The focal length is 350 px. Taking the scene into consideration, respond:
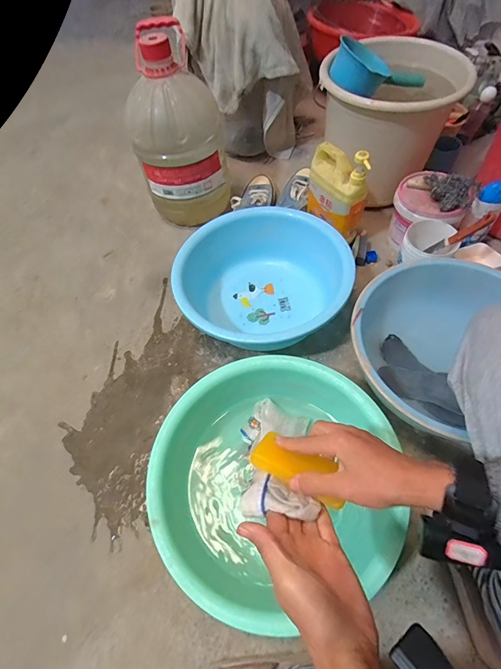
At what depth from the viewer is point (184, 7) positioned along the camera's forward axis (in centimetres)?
87.1

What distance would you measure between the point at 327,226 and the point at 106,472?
66.6 cm

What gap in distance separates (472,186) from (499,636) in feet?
2.50

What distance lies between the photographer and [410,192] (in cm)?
79.1

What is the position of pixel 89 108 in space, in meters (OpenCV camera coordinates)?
(-0.647, -0.907, 1.412)

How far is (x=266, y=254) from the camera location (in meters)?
0.85

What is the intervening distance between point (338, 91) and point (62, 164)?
99.2 cm

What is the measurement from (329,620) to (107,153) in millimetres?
1403

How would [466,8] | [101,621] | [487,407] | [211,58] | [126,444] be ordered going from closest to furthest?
[487,407], [101,621], [126,444], [211,58], [466,8]

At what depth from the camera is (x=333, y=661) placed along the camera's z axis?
0.24 meters

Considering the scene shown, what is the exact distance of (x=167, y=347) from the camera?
785 millimetres

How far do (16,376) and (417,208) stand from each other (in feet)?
3.06

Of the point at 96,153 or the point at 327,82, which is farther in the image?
the point at 96,153

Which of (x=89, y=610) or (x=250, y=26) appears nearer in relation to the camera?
(x=89, y=610)

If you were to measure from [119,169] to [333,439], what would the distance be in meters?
1.18

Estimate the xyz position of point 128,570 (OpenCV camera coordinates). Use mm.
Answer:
(-196, 381, 567)

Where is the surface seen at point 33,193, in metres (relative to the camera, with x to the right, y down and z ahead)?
(-0.723, -0.468, 1.170)

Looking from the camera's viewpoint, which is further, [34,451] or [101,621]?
[34,451]

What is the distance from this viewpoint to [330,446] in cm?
33.8

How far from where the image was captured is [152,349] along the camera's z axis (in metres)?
0.78

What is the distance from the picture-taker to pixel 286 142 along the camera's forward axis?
115.8 centimetres

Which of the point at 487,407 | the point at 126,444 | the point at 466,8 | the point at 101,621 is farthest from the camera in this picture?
the point at 466,8

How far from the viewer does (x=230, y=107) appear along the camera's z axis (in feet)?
3.25
